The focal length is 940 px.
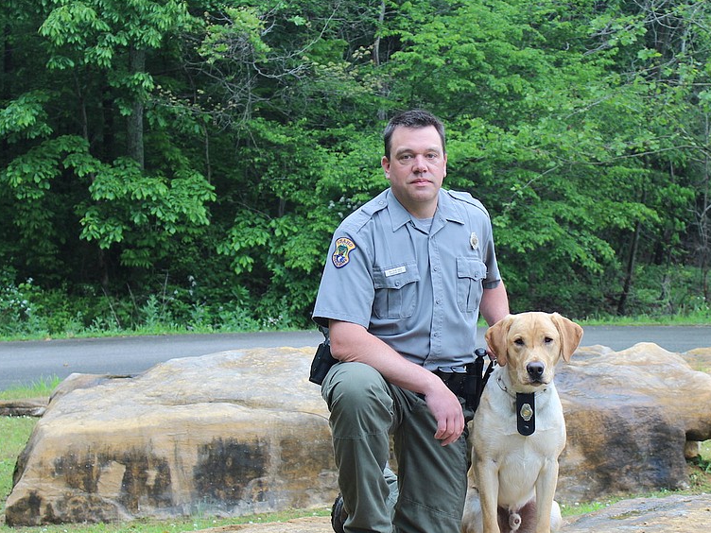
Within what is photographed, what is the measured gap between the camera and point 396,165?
4.00 meters

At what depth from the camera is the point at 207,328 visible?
16.6 m

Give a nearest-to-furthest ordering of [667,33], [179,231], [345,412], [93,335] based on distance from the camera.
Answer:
[345,412]
[93,335]
[179,231]
[667,33]

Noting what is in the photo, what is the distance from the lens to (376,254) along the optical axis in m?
3.99

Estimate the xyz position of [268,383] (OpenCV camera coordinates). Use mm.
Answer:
(-667, 896, 7263)

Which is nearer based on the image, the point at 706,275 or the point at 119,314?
the point at 119,314

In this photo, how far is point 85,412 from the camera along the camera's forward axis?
687cm

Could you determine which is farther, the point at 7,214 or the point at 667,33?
the point at 667,33

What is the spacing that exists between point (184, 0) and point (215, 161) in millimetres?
3418

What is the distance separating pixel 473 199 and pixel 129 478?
347cm

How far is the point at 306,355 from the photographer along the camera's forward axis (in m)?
8.12

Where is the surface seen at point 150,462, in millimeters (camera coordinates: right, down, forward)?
(-1408, 1355, 6602)

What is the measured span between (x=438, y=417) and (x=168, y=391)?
3835 millimetres

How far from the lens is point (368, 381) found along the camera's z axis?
12.1 feet

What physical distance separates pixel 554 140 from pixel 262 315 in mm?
6447

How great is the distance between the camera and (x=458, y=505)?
13.3 feet

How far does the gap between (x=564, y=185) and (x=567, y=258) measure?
8.09ft

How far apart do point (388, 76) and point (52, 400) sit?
1263cm

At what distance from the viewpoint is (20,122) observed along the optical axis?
654 inches

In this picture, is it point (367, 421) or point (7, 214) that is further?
point (7, 214)

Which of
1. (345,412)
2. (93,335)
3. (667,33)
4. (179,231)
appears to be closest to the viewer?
(345,412)

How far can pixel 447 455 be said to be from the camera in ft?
13.3

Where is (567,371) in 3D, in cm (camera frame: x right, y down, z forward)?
(176, 87, 766)
